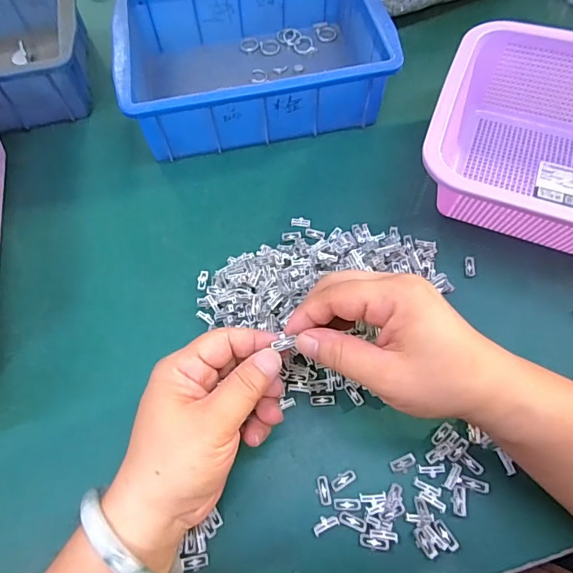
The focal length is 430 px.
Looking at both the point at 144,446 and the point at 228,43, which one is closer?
the point at 144,446

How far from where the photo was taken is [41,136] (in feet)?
1.40

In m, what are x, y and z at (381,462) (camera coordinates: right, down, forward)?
(0.062, 0.115, 0.290)

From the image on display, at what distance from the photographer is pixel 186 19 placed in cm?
44.2

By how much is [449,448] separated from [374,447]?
1.87 inches

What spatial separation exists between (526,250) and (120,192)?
35.5 cm

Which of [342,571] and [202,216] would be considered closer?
[342,571]

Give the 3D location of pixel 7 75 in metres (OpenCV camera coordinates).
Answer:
(-0.252, -0.190, 0.368)

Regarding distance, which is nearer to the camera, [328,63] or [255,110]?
[255,110]

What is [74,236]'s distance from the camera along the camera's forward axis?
14.69 inches

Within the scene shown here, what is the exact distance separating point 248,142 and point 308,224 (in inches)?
4.23

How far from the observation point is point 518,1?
495 millimetres

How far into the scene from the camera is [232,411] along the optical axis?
0.736 ft

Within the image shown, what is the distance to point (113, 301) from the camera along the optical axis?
13.53 inches

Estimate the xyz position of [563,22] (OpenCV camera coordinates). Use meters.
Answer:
(0.308, -0.295, 0.484)

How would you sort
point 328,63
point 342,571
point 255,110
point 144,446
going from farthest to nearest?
point 328,63
point 255,110
point 342,571
point 144,446

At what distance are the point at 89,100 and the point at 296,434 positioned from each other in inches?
15.27

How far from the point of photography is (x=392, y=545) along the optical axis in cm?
27.0

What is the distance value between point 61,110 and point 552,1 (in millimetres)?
553

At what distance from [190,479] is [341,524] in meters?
0.12

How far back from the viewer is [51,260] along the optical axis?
1.180 feet

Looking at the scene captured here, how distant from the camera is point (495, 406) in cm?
21.8

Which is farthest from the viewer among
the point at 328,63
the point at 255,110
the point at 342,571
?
the point at 328,63
